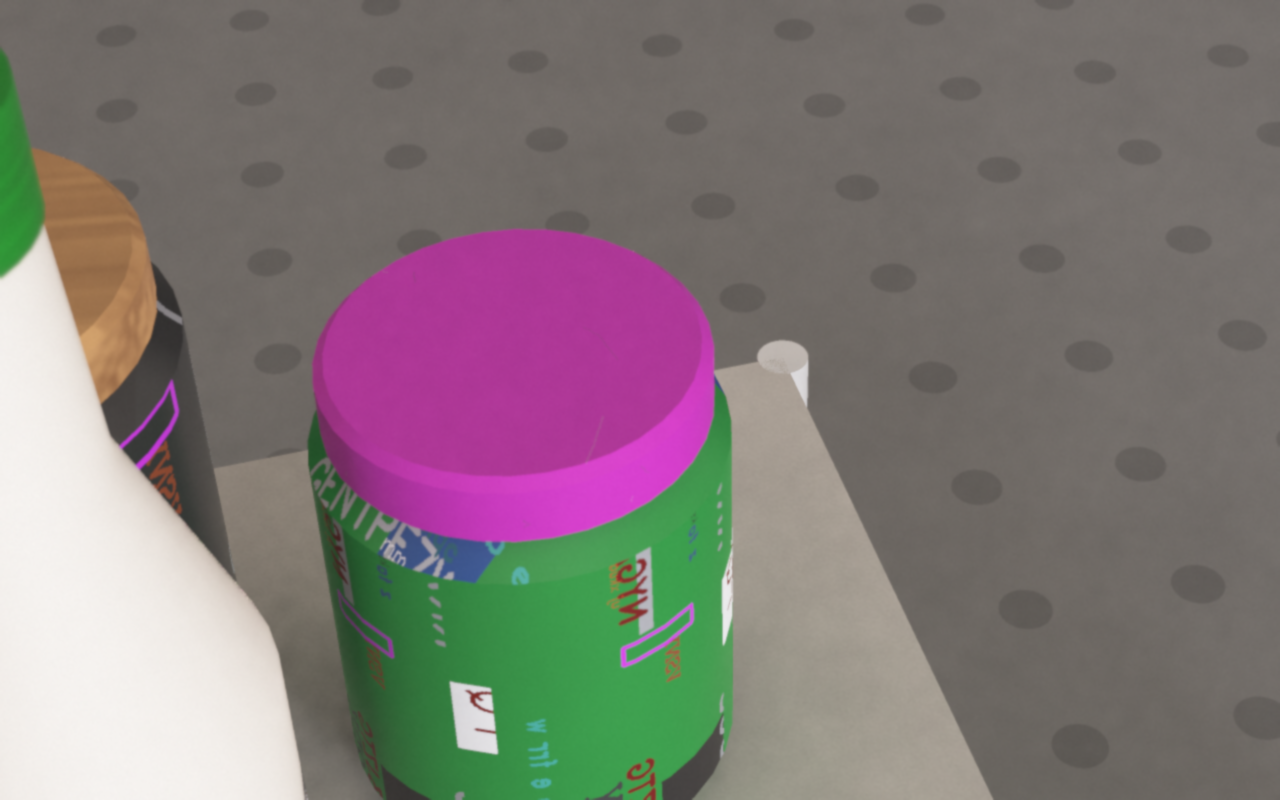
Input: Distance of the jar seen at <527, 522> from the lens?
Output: About 388 mm.
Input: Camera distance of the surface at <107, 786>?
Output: About 276 mm.
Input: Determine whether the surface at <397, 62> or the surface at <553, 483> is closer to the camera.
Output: The surface at <553, 483>.
